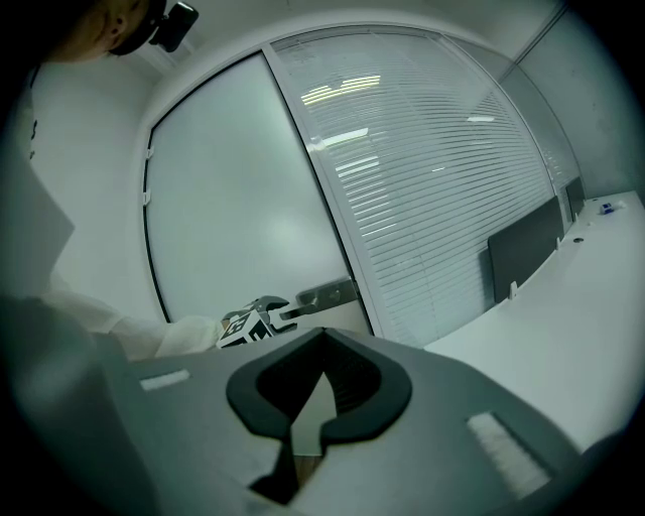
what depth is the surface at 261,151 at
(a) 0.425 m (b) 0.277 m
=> (a) 0.425 m
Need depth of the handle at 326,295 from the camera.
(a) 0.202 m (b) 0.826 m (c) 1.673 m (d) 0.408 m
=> (d) 0.408 m
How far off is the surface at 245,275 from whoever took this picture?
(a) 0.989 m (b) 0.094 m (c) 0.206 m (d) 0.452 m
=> (d) 0.452 m
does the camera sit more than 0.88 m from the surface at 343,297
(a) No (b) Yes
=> (a) No
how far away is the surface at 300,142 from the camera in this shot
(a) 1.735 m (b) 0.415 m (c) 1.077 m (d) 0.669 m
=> (b) 0.415 m
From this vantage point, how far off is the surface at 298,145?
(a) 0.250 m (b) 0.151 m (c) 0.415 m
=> (c) 0.415 m
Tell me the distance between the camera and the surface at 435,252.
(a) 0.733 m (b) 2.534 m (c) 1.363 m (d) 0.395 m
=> (d) 0.395 m
